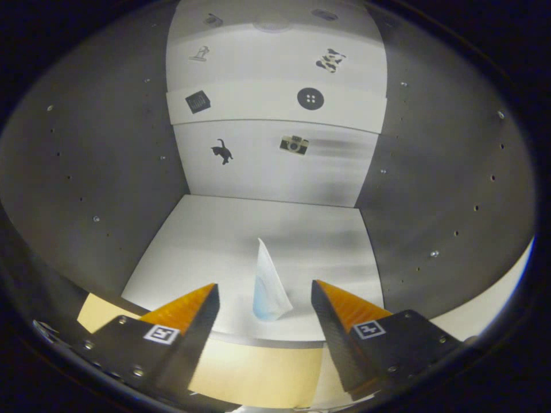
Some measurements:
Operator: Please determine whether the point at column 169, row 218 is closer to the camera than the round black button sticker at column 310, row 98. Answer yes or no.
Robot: no
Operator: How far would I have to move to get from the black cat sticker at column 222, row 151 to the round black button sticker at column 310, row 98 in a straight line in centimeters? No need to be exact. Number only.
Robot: 17
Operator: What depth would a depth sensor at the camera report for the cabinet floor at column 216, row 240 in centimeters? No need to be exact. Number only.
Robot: 27
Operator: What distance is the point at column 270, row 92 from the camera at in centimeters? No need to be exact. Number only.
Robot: 23
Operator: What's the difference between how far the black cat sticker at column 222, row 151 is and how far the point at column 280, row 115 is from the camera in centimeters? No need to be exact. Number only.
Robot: 5
